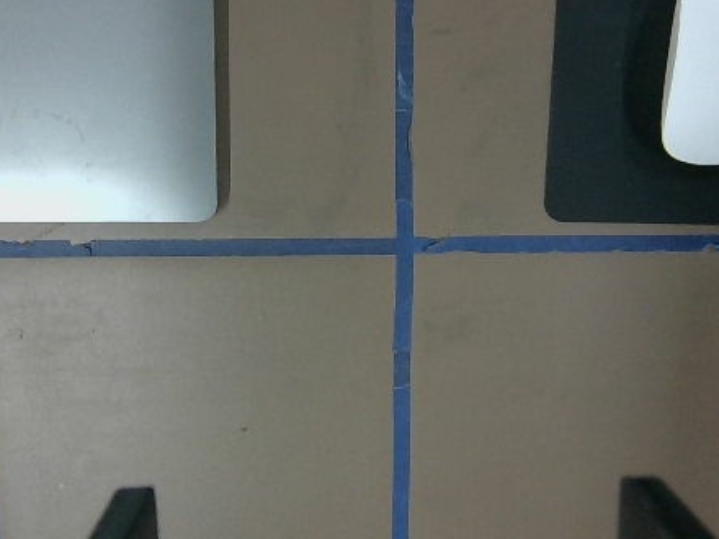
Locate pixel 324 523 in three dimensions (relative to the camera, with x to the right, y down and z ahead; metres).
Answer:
(-0.021, 0.153, 0.467)

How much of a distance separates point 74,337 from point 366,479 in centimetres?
19.1

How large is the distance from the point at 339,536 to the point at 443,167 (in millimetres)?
230

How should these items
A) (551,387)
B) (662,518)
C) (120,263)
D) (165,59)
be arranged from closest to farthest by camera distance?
(662,518)
(165,59)
(120,263)
(551,387)

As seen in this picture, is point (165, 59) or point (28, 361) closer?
point (165, 59)

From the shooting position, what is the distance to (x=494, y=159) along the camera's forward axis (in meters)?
0.427

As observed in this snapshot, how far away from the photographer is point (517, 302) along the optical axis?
44.6 centimetres

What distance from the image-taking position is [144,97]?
0.403m

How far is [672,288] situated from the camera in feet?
1.474

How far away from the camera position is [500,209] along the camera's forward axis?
0.434 metres

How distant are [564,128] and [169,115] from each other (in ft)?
0.718

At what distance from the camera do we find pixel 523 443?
46.3 cm

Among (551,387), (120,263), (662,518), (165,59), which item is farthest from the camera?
(551,387)

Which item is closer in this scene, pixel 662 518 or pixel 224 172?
pixel 662 518

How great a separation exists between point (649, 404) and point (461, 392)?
0.112 m

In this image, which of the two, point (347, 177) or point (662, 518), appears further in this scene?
point (347, 177)

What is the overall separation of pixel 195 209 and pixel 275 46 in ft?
0.328

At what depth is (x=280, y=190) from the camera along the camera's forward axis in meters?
0.424

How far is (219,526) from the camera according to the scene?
463mm

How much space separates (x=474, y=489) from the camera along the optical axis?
18.41 inches

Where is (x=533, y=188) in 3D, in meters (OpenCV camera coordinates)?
(0.098, -0.046, 0.432)

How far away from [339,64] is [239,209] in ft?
0.321

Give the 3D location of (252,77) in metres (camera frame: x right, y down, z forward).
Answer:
(-0.059, -0.105, 0.410)
